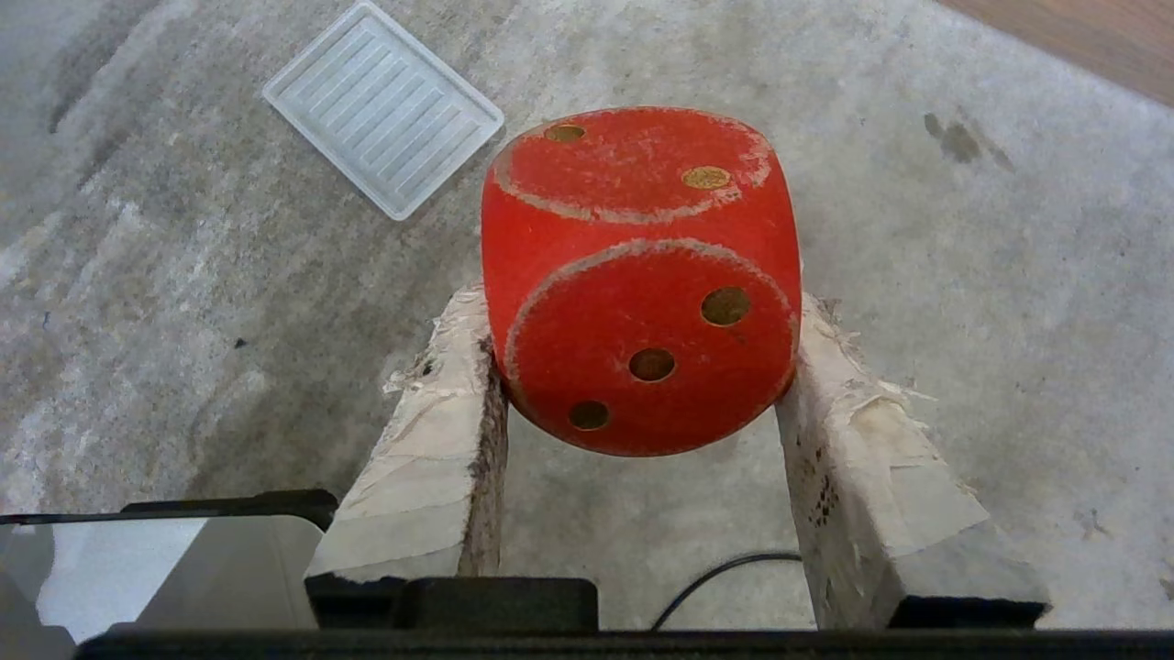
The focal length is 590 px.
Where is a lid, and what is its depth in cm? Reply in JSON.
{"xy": [384, 105], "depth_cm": 72.6}
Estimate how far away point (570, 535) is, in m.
0.609
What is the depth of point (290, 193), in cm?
71.2
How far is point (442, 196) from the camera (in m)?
0.696
